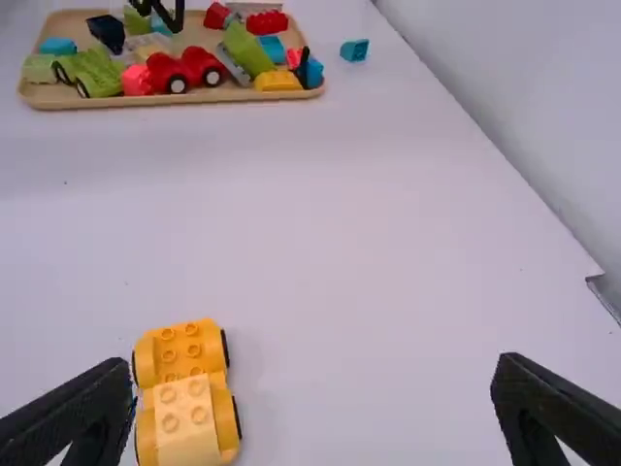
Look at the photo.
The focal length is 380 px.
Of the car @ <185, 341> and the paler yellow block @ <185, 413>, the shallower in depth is the paler yellow block.
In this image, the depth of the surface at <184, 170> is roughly 400 mm.
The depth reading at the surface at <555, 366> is 302 mm.
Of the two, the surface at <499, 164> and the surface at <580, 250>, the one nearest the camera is the surface at <580, 250>.
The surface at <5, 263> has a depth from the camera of 309 mm.
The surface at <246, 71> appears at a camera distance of 504 mm.
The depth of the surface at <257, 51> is 494 mm.
